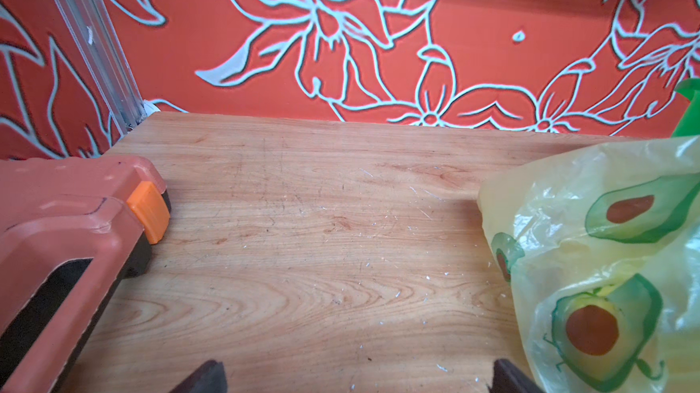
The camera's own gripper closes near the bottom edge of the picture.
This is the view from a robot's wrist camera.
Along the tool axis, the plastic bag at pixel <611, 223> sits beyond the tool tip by 8.1 cm.
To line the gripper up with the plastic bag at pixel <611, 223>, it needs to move 15.2 cm to the right.
